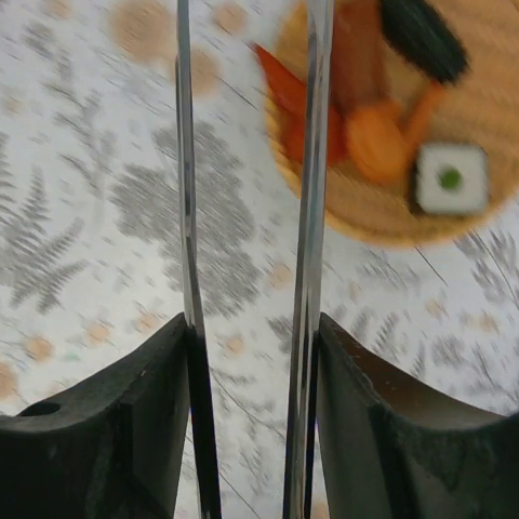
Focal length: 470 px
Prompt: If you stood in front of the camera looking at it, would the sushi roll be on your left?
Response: yes

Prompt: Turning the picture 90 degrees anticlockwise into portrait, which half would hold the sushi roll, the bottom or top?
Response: top

